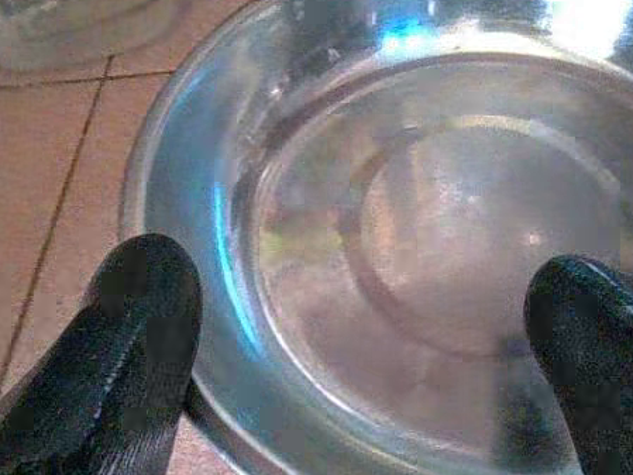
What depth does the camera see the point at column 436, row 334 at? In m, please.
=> 0.128 m
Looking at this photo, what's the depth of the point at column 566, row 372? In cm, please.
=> 8.9 cm
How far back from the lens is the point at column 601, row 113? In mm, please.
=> 157 mm
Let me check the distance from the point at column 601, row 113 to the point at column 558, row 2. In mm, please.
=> 34 mm
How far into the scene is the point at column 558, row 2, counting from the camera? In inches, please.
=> 6.3 in
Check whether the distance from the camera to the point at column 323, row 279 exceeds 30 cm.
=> nope
